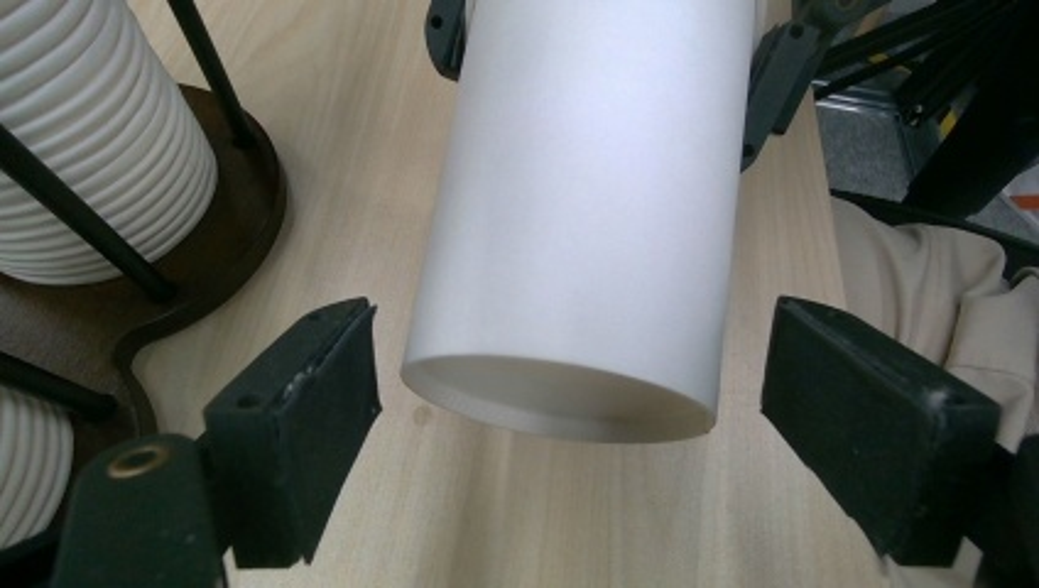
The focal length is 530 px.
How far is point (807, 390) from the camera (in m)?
0.083
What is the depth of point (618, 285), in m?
0.078
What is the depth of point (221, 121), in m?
0.198
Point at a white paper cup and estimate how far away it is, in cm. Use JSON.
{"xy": [564, 341], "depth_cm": 7.5}
